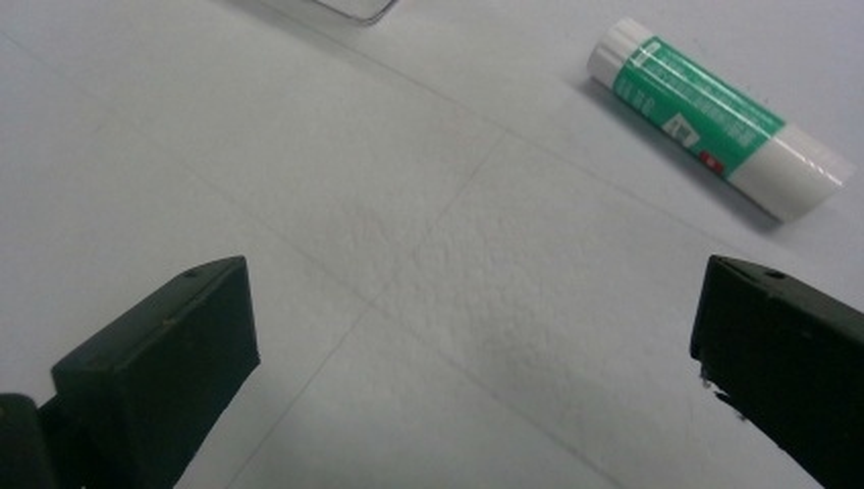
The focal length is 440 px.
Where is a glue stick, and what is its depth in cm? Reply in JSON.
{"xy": [720, 115], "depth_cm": 15.7}
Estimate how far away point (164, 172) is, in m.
0.195
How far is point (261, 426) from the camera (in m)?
0.152
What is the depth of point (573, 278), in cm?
16.3
